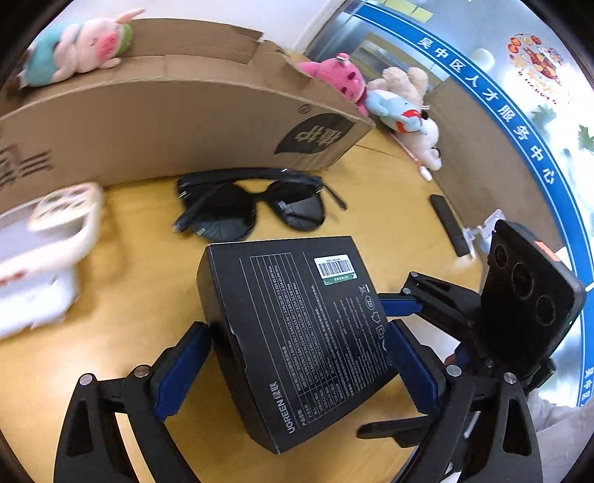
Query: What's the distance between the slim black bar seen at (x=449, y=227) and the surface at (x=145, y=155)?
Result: Around 57.0 cm
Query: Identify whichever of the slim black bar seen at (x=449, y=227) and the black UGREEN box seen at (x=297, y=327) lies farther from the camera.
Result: The slim black bar
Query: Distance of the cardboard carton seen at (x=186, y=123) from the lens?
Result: Around 12.0 cm
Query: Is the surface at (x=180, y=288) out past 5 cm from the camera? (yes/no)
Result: Yes
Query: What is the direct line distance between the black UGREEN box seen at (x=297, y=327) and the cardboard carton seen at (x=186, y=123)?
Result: Around 14.4 cm
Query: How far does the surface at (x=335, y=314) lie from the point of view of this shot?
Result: Around 11.6 cm
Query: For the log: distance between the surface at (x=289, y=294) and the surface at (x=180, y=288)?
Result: Around 6.3 cm
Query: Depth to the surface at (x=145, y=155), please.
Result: Around 12.6 cm
